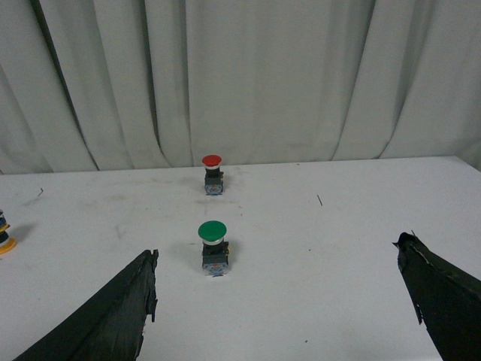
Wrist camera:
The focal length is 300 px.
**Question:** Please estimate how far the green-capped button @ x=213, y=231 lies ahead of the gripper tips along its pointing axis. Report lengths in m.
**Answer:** 0.244 m

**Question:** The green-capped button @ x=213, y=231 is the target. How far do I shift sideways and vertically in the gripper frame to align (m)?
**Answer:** left by 0.047 m / down by 0.189 m

